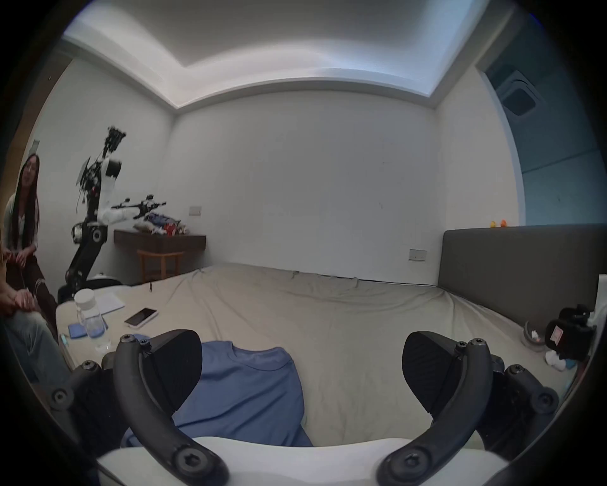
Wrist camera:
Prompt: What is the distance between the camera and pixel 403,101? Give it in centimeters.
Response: 129 cm

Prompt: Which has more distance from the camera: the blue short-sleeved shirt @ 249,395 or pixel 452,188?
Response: pixel 452,188

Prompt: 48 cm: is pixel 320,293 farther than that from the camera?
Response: yes

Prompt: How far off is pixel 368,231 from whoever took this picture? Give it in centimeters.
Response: 142 cm

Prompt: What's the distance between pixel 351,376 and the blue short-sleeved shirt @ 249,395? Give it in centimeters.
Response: 24 cm

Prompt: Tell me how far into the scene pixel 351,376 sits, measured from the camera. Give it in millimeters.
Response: 355 mm

